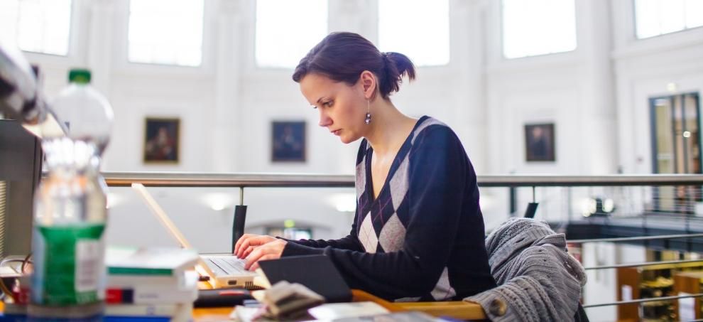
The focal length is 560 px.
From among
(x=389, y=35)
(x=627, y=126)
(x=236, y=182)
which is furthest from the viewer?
(x=389, y=35)

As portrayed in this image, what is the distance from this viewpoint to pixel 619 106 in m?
10.8

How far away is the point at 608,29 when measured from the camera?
10.9 metres

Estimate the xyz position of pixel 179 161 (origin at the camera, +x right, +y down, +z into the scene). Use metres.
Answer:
(-3.70, 0.00, 12.05)

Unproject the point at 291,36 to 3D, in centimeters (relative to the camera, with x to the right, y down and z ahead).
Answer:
(-135, -279, 1260)

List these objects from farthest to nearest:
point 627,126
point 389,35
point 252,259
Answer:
point 389,35, point 627,126, point 252,259

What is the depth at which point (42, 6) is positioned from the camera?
11273mm

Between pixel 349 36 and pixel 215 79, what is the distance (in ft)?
36.8

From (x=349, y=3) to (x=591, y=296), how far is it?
24.9ft

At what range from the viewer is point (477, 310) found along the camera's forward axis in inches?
45.8

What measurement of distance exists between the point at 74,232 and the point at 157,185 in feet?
4.63

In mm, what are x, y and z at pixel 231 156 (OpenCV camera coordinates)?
(-2525, -90, 11836)

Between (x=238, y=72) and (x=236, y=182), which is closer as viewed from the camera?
(x=236, y=182)

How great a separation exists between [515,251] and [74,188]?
1123 millimetres

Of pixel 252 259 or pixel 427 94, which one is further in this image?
pixel 427 94

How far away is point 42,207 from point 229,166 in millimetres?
11212

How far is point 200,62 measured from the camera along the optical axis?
40.3ft

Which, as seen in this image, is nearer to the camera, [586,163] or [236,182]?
[236,182]

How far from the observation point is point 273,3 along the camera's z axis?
41.4 ft

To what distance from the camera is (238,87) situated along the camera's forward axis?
12180 millimetres

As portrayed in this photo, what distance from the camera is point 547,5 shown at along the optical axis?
38.5 ft

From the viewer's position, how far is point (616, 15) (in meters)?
11.0

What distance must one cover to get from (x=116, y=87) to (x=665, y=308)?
1059cm
